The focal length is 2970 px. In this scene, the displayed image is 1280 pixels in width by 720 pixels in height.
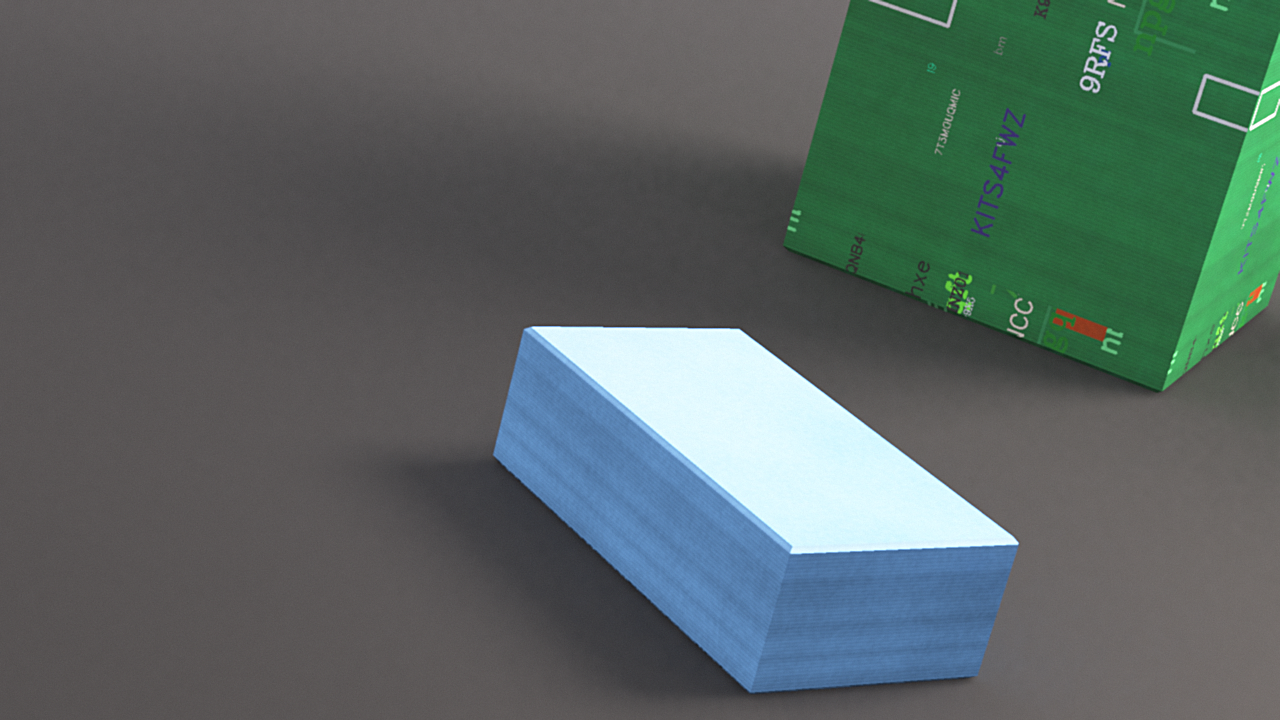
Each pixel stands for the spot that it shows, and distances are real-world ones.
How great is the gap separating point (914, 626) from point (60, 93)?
7.77 inches

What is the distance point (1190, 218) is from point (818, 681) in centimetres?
15.0

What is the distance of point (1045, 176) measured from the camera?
1.543 feet

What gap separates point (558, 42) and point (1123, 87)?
0.154 meters

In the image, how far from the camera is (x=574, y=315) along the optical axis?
1.440 feet

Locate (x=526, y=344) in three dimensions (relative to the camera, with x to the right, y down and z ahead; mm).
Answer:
(-14, -2, 374)

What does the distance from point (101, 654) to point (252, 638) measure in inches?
0.72

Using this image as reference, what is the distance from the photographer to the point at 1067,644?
0.370 meters

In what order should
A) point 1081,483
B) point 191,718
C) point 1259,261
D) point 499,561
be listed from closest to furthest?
point 191,718 → point 499,561 → point 1081,483 → point 1259,261

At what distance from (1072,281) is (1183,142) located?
0.095ft

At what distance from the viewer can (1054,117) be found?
1.534 ft

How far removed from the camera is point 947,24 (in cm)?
47.2

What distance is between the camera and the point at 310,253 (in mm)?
436

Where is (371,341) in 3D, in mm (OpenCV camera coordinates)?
(-37, -3, 409)

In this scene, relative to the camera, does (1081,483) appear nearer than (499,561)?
No

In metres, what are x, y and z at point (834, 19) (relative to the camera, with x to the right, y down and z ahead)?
(0.043, -0.076, 0.661)

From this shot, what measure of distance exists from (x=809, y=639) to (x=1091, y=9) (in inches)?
6.32

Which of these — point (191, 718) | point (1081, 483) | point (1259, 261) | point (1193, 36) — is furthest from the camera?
point (1259, 261)

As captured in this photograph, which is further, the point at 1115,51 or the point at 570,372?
the point at 1115,51

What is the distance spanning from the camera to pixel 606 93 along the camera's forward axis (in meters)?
0.557

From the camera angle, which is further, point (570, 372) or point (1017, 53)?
point (1017, 53)

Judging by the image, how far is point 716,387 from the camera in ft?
1.213

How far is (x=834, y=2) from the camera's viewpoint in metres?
0.677
